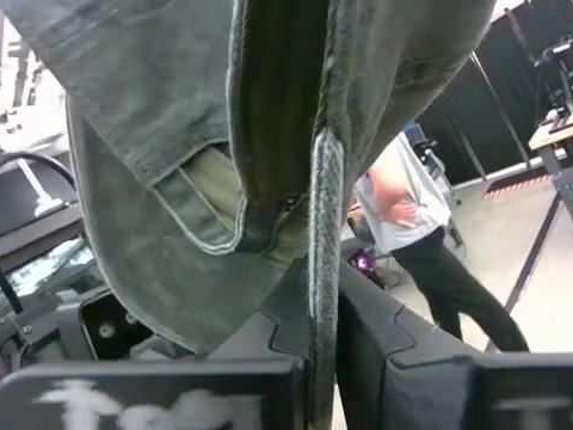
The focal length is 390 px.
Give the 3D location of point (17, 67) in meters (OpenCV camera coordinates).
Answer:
(-2.664, -1.459, 3.810)

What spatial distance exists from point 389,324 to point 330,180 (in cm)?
2.8

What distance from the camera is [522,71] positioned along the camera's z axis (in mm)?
4185

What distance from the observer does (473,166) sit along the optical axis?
4.991m

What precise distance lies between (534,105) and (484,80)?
0.608 meters

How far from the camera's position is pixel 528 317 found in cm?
234.2

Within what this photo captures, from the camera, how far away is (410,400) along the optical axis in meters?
0.055

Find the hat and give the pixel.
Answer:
[208,157]

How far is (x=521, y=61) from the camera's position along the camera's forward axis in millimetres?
4153

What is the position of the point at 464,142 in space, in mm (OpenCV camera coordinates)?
(2270, -919, 4915)

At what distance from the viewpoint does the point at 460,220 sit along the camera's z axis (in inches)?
169.47

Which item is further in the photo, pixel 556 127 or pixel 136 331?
pixel 556 127

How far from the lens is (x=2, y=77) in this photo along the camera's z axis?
3.742 m

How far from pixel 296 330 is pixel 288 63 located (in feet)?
0.177

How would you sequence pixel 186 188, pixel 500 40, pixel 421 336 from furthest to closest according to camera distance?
1. pixel 500 40
2. pixel 186 188
3. pixel 421 336

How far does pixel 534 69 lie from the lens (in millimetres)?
4112

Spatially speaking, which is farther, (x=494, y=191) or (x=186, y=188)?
(x=494, y=191)

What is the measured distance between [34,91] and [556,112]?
16.042 feet
